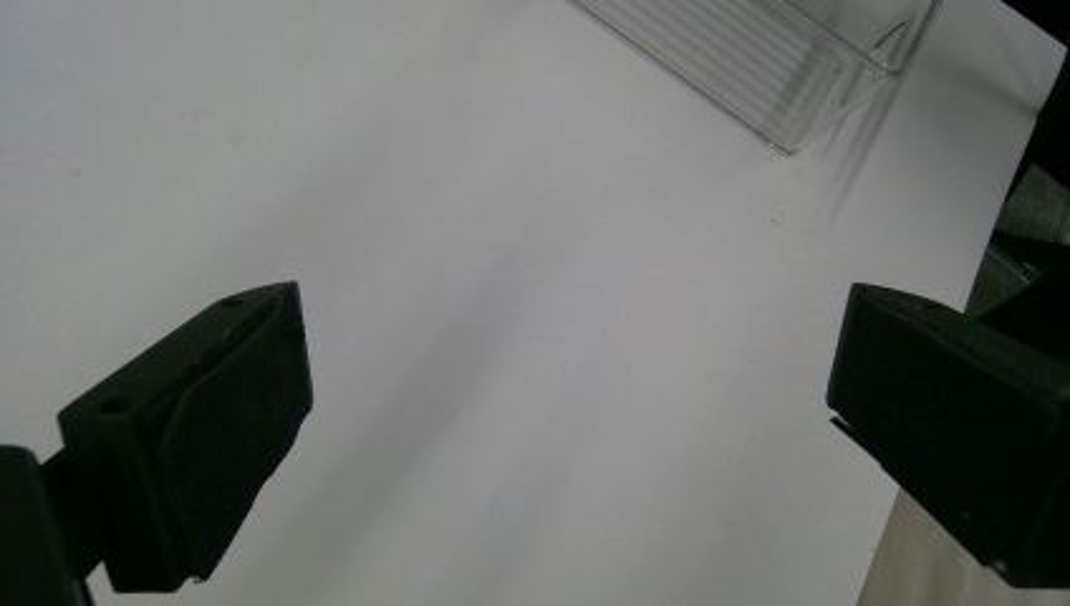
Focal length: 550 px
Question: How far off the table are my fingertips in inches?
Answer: about 5.3 in

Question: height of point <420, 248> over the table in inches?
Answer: about 0.0 in

